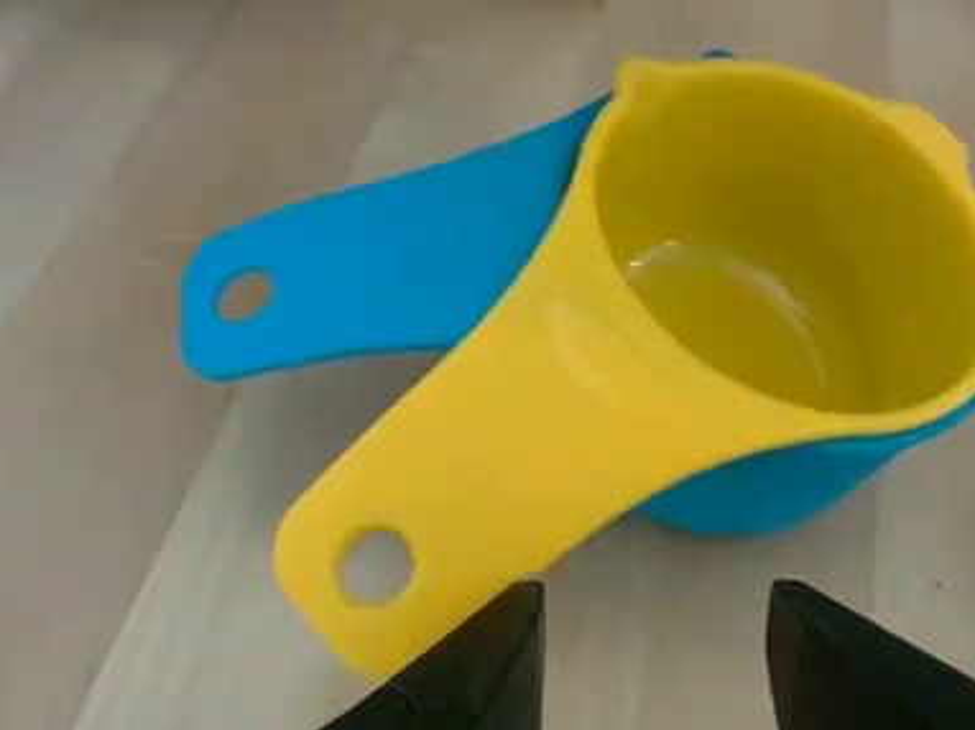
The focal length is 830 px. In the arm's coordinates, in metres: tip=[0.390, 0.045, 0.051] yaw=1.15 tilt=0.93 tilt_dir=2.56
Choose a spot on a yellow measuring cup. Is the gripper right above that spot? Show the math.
Yellow measuring cup: at (746, 305)
Where the gripper would land: (570, 719)
Gap right in the picture: about 0.033 m
Gap up in the picture: about 0.084 m
Picture right, in the arm's axes = (cos(yaw), sin(yaw)) = (cos(1.15), sin(1.15)) = (0.408, 0.913)
Picture up, in the arm's axes = (-sin(yaw), cos(yaw)) = (-0.913, 0.408)
Move = gap right * picture right + gap up * picture up = 0.033 * (0.408, 0.913) + 0.084 * (-0.913, 0.408) = (-0.063, 0.064) m
New position = tip + move = (0.390, 0.045) + (-0.063, 0.064) = (0.327, 0.109) m
Length of the move = sqrt((-0.063)^2 + 0.064^2) = 0.090 m
Lined up (within 0.02 m)? 0.090 >= 0.02, so no
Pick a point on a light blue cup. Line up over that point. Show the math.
Light blue cup: at (414, 256)
Where the gripper would land: (570, 719)
Gap right in the picture: about -0.037 m
Gap up in the picture: about 0.056 m
Picture right, in the arm's axes = (cos(yaw), sin(yaw)) = (cos(1.15), sin(1.15)) = (0.408, 0.913)
Picture up, in the arm's axes = (-sin(yaw), cos(yaw)) = (-0.913, 0.408)
Move = gap right * picture right + gap up * picture up = -0.037 * (0.408, 0.913) + 0.056 * (-0.913, 0.408) = (-0.066, -0.011) m
New position = tip + move = (0.390, 0.045) + (-0.066, -0.011) = (0.324, 0.034) m
Length of the move = sqrt((-0.066)^2 + (-0.011)^2) = 0.067 m
Lined up already (within 0.02 m)? 0.067 >= 0.02, so no
